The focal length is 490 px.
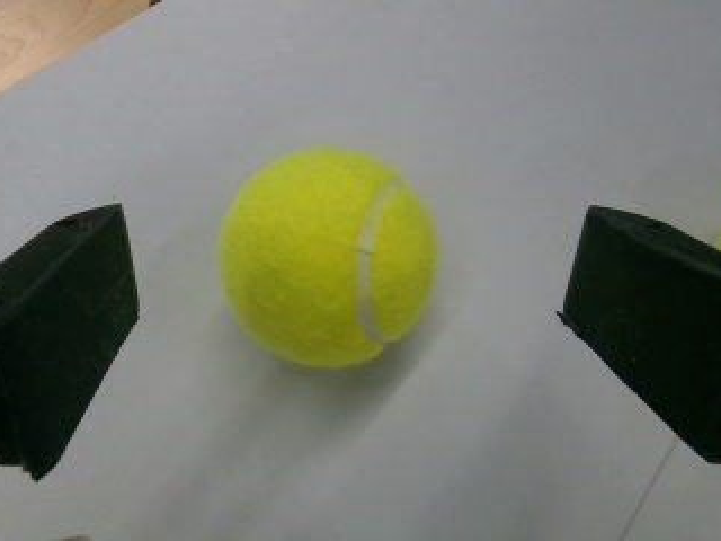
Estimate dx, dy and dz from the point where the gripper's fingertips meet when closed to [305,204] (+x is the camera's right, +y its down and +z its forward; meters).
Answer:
(-0.010, -0.012, 0.017)

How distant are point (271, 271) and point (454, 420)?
0.280 feet

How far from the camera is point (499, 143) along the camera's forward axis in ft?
0.75

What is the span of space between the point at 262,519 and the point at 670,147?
235 millimetres

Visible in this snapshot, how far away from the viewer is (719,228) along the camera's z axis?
8.55 inches

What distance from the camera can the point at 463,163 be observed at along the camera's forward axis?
0.22 meters

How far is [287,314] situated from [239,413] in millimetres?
53

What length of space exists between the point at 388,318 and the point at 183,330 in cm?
8.0

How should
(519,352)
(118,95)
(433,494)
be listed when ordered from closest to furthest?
(433,494) < (519,352) < (118,95)

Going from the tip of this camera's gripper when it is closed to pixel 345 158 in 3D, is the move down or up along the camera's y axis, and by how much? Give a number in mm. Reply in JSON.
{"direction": "up", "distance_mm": 26}

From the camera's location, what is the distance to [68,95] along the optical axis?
21.6 cm

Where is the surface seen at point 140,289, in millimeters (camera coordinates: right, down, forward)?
(-82, 7, 176)

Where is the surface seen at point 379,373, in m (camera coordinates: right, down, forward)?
(0.006, 0.036, 0.172)

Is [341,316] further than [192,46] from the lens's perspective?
No

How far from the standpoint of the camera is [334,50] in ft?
0.81

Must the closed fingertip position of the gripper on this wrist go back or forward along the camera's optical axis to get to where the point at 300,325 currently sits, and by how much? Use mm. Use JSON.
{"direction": "forward", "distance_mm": 20}

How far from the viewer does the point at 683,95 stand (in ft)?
0.84

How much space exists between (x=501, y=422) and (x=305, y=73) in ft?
0.59

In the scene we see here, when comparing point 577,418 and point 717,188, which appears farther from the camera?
point 717,188

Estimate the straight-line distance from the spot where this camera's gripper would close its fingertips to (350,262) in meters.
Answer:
0.02

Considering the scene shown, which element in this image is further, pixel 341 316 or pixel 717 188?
pixel 717 188

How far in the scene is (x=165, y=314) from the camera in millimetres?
173

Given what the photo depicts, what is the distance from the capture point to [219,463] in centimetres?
15.2

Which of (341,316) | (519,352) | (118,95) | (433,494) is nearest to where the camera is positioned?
(341,316)

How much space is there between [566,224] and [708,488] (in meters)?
0.10

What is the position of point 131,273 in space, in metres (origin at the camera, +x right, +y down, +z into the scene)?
(-0.045, 0.001, 0.092)

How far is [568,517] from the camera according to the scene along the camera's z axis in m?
0.16
